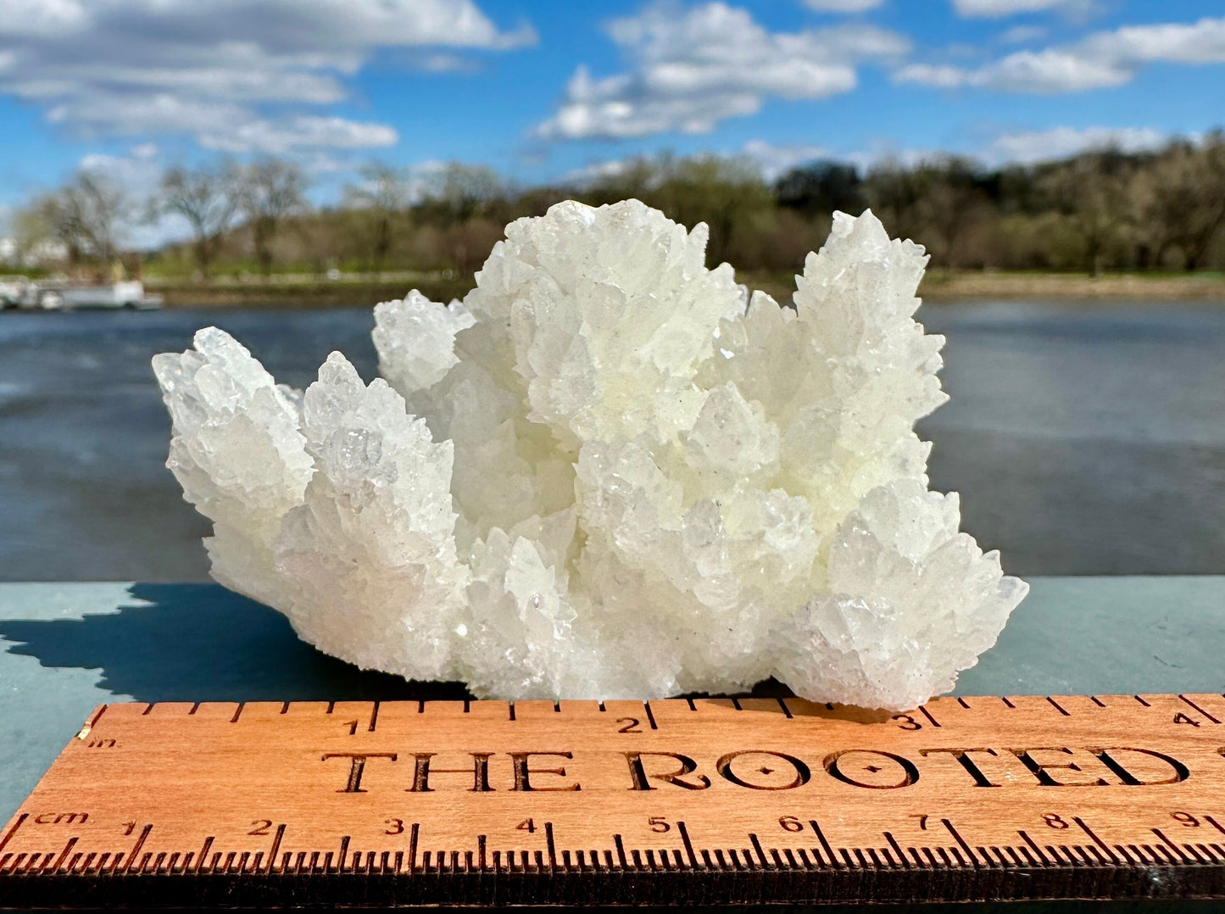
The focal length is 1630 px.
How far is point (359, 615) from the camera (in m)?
0.163
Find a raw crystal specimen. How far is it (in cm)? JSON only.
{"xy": [606, 476], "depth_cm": 16.2}
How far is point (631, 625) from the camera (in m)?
0.166
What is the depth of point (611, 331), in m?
0.167
